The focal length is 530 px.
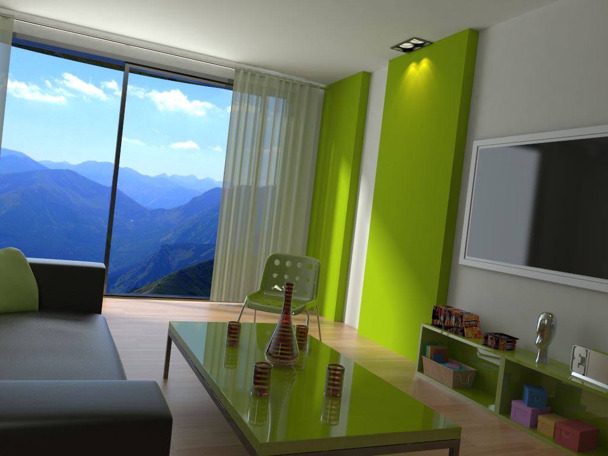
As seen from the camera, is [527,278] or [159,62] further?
[159,62]

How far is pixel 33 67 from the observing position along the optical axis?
408 inches

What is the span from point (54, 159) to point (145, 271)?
297 cm

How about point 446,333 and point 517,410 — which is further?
point 446,333

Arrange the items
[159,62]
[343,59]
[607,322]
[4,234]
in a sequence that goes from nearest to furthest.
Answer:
1. [607,322]
2. [343,59]
3. [159,62]
4. [4,234]

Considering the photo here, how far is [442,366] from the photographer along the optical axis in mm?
3652

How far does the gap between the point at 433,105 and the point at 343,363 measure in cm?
251

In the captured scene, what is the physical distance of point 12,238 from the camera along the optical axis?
409 inches

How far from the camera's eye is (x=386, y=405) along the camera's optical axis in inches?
83.7

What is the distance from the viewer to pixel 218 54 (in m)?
5.48

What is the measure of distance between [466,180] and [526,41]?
1043 mm

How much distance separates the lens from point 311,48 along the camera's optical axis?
16.2 ft

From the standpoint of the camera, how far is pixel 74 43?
17.0ft

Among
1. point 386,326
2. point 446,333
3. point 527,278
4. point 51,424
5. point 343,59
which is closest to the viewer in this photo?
point 51,424

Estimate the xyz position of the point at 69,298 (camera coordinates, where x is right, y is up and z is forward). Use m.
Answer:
(-1.40, -0.42, 3.15)

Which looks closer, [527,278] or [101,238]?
[527,278]

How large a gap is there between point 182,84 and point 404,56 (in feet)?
25.7

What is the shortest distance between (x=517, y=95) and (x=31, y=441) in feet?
11.7

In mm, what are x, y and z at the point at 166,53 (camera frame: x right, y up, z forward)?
(-1408, 1786, 5395)

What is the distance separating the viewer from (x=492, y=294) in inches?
145

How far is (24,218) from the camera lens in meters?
10.5

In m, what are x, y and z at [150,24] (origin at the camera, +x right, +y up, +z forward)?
(-1.39, 1.84, 4.76)

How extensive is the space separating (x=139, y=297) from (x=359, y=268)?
233cm
